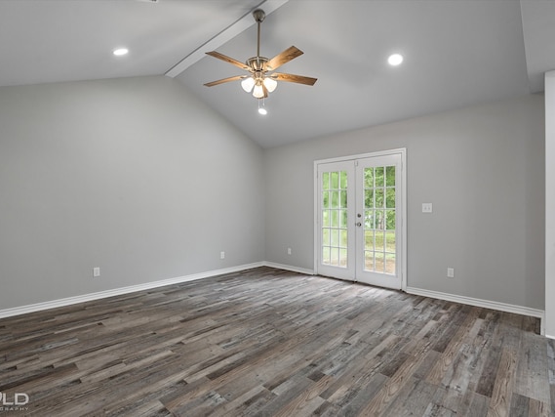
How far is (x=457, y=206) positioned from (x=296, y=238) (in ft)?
9.20

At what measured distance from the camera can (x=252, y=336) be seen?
2921mm

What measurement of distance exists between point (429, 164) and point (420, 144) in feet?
1.05

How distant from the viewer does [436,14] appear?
112 inches

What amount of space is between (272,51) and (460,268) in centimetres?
367

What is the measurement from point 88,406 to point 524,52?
466 cm

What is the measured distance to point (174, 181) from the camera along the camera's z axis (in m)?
4.90

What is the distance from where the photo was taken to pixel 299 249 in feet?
19.0

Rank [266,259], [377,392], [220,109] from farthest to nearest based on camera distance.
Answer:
[266,259], [220,109], [377,392]

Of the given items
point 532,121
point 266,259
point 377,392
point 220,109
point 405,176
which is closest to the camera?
point 377,392

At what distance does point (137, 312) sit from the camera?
3.59 meters

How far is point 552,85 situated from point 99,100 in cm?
520

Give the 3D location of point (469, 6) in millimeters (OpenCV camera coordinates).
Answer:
(1694, -1782, 2690)

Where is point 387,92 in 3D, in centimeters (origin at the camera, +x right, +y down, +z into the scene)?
(144, -152, 399)

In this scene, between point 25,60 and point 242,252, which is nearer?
point 25,60

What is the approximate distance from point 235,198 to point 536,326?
459 centimetres

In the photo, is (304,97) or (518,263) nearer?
(518,263)

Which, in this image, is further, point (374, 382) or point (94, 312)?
point (94, 312)

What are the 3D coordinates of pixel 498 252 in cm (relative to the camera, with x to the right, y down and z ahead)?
(266, 53, 368)

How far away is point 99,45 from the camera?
307 centimetres

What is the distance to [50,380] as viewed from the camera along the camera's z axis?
2180 mm

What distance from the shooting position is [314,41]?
3.47 m

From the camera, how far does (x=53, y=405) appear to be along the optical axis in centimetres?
190
